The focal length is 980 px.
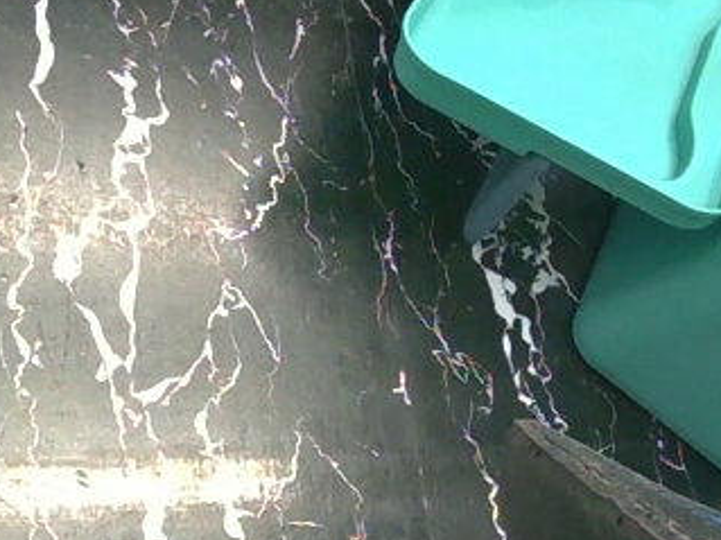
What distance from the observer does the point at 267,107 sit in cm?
47.1

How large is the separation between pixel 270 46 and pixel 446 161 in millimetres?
108

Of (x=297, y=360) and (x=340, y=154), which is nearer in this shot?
(x=297, y=360)

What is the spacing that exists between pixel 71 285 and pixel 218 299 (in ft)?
0.21

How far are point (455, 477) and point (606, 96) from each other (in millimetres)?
184

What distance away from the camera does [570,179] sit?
56.2 cm

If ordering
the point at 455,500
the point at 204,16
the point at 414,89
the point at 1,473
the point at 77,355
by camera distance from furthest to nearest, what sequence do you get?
the point at 204,16
the point at 455,500
the point at 414,89
the point at 77,355
the point at 1,473

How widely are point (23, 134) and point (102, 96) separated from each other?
0.144 ft

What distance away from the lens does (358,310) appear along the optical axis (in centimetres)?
45.1

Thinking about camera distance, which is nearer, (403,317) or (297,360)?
(297,360)

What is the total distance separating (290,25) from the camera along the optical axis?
1.642 feet

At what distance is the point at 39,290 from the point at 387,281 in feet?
0.55

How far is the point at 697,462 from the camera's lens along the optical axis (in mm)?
523

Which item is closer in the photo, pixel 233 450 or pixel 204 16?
pixel 233 450

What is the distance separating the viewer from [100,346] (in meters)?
0.38

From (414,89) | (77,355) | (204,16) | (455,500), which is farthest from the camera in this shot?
(204,16)

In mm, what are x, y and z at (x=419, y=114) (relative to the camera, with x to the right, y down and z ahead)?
(29, -80, 523)

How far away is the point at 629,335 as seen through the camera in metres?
0.49

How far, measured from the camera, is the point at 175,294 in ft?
1.33

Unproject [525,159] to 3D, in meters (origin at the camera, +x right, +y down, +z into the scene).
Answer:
(0.072, -0.049, 0.457)

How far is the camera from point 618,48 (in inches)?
19.05

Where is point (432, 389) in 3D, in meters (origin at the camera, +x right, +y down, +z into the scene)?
(0.032, 0.055, 0.454)

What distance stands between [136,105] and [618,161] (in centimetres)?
20.4
